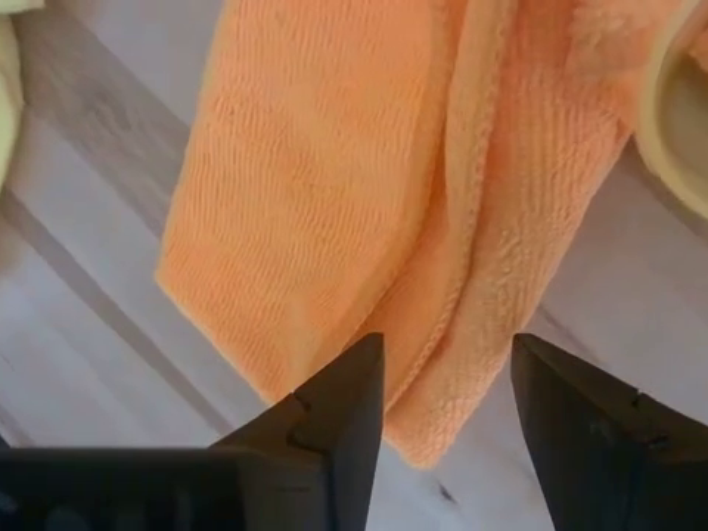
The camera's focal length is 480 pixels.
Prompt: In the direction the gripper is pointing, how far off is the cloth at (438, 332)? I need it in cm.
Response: about 1.1 centimeters

